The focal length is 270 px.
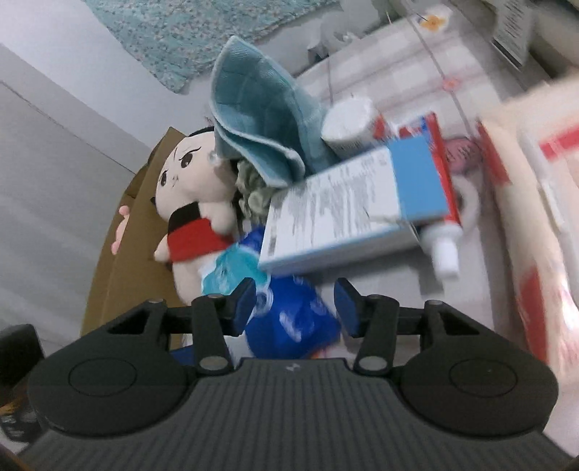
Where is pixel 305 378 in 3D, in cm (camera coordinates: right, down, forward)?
(0.3, 3.4, 5.1)

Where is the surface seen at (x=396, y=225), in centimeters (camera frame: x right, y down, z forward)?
(5.4, 0.3, 13.7)

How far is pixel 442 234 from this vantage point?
132 millimetres

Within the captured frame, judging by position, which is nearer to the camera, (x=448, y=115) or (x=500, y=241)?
(x=500, y=241)

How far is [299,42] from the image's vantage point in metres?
1.373

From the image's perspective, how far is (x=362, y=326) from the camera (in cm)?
9.1

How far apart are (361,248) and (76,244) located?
145.3 centimetres

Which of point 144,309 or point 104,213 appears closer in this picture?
point 144,309

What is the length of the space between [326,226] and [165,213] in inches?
8.49

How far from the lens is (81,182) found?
3.807 feet

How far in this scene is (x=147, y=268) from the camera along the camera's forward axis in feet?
1.048

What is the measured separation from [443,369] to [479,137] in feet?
0.664

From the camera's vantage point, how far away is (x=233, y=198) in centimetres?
29.5

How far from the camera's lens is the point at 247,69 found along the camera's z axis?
0.539ft

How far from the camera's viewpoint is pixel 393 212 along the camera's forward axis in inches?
5.45

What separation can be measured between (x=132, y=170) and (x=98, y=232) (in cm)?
44.3

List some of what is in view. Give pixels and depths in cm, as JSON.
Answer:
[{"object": "toothpaste tube", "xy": [442, 239], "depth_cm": 13.2}, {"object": "carton", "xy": [347, 214], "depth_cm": 15.5}, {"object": "tissue pack", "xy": [290, 319], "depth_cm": 17.0}]

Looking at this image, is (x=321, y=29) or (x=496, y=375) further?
(x=321, y=29)
